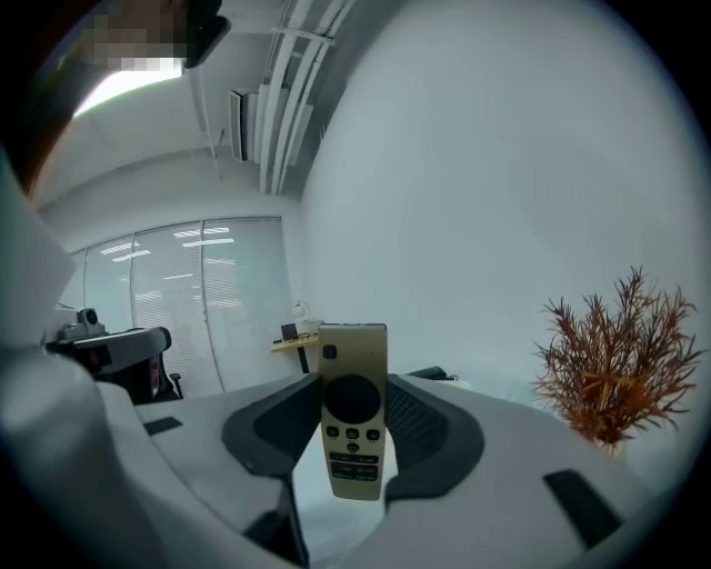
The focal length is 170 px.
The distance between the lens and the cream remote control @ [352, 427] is 9.8 cm.
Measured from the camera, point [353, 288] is 109.3 cm away.
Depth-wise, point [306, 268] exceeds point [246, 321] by 37.6 cm.
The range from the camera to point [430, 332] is 59.6 cm.
